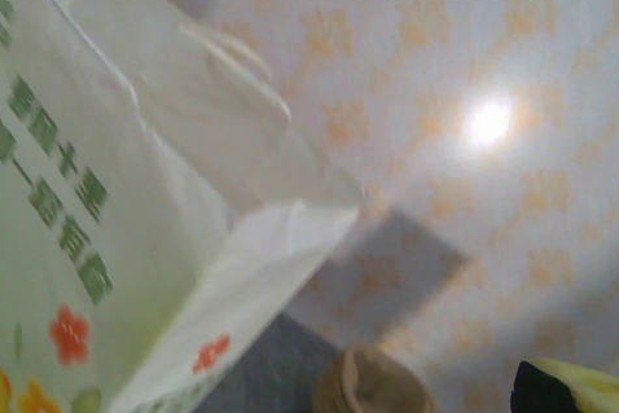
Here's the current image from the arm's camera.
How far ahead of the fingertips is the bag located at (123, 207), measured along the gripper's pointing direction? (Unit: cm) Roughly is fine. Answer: 11
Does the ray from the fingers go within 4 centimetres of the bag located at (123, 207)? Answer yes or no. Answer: No
